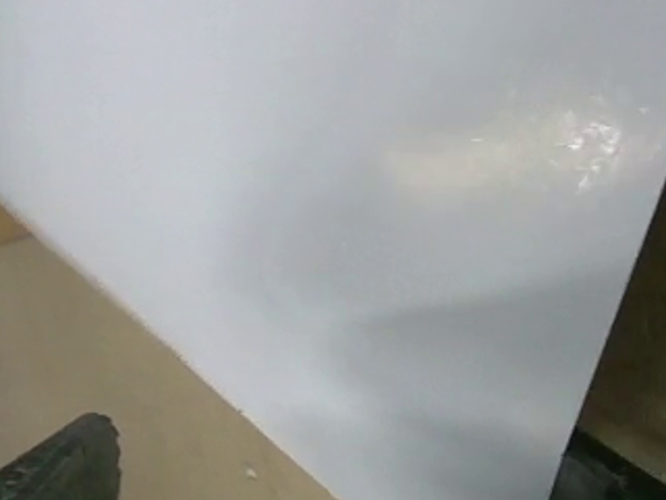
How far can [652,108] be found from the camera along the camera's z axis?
11.4cm

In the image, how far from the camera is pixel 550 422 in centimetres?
14.0

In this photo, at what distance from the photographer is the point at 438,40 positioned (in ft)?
0.460

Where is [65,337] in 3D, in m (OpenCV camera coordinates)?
(-0.100, 0.033, 0.334)

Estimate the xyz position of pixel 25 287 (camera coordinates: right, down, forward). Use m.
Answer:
(-0.118, 0.015, 0.347)

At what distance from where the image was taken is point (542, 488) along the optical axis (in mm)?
147

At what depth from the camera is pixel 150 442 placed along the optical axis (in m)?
0.311

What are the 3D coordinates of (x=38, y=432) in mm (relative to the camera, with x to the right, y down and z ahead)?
(-135, 84, 405)

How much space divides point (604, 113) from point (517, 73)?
0.052 feet

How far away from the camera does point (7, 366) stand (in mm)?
401

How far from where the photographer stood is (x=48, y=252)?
317 millimetres

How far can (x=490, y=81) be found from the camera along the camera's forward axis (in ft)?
0.442

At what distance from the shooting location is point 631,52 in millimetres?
116
